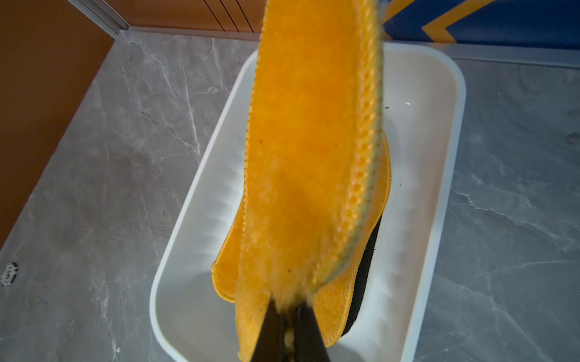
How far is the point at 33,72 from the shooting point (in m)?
0.455

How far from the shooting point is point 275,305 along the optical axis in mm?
81

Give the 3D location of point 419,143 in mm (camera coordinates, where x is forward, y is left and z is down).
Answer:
(257, -154, -41)

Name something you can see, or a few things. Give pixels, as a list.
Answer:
- orange insole (309, 136)

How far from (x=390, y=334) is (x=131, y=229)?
40.0 centimetres

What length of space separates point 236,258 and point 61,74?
1.977 ft

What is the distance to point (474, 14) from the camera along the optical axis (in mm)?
260

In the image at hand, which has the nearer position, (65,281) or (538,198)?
(538,198)

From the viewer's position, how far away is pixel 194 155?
14.56 inches

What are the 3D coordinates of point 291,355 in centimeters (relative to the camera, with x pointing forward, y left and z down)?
(6.6, -0.1, 4.8)

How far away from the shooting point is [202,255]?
0.289 m

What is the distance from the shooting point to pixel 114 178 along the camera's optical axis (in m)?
0.415

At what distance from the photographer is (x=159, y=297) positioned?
242 mm

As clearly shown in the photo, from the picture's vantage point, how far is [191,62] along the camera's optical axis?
434 millimetres

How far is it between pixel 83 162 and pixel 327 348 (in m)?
0.557

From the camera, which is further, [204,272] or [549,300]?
[204,272]

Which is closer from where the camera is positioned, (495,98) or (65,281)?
(495,98)

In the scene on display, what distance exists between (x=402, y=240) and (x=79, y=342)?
0.492 m
